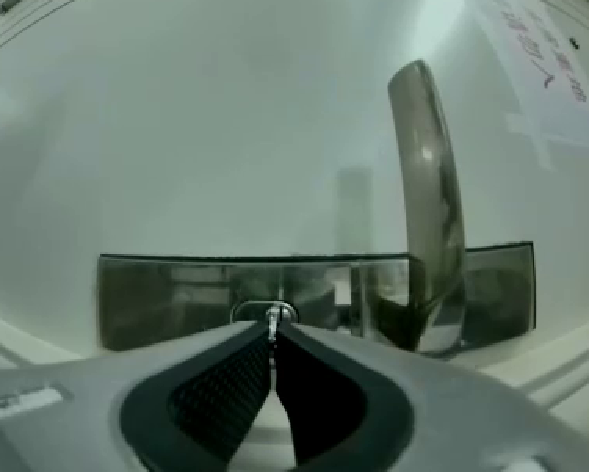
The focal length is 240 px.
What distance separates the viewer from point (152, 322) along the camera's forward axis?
0.421ft

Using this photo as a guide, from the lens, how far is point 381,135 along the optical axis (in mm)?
148

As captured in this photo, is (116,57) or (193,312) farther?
(116,57)

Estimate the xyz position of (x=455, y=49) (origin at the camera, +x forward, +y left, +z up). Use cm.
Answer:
(15.8, -15.8, 16.9)

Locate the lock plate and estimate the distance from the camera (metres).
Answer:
[166,295], 0.130 metres

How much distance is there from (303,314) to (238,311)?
0.125 ft

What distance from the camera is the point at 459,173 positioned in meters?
0.145

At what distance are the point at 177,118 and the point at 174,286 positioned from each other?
4.75 inches

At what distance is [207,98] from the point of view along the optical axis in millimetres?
151

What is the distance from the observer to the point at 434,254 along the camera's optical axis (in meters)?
0.087

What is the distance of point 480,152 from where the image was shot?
5.78 inches

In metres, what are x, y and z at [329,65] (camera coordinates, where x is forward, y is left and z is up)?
(0.154, -0.030, 0.132)

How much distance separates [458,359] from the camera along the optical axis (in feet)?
0.416

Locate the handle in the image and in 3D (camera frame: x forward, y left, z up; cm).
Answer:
(430, 195), at (8.9, -5.6, 1.5)

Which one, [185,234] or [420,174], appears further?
[185,234]

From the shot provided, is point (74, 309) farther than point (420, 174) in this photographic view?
Yes

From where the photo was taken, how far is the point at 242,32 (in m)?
0.159

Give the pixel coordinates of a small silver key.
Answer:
(271, 320)

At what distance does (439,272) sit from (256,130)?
134mm

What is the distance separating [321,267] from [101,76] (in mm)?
272
